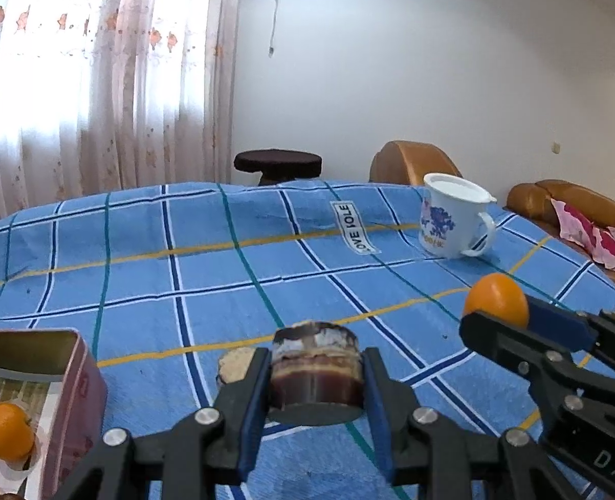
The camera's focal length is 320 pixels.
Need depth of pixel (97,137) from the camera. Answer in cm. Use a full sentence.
The estimated depth of pixel (97,137) from the camera is 105.3 cm.
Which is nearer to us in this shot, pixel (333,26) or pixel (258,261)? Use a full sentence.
Between pixel (333,26) and pixel (258,261), the lens is nearest to pixel (258,261).
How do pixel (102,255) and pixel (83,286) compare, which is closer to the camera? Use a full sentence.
Comparing how far pixel (102,255) and pixel (83,286) are from the camera, the nearer is pixel (83,286).
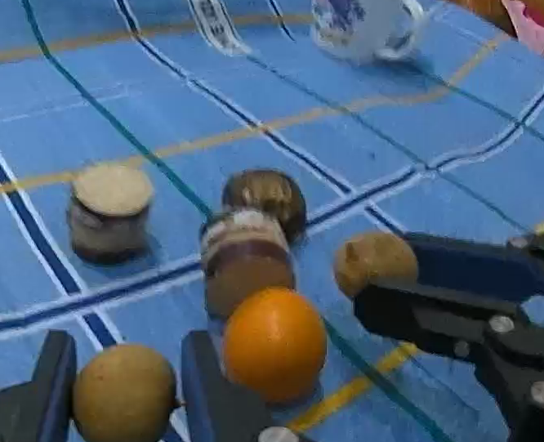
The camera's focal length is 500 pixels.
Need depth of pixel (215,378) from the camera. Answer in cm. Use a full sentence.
The estimated depth of pixel (215,378) from the camera is 9.9 cm.
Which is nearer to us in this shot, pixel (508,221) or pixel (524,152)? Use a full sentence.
Between pixel (508,221) and pixel (524,152), the lens is nearest to pixel (508,221).
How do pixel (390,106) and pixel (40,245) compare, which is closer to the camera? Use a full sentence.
Comparing how far pixel (390,106) and pixel (40,245) are from the camera, the nearer is pixel (40,245).
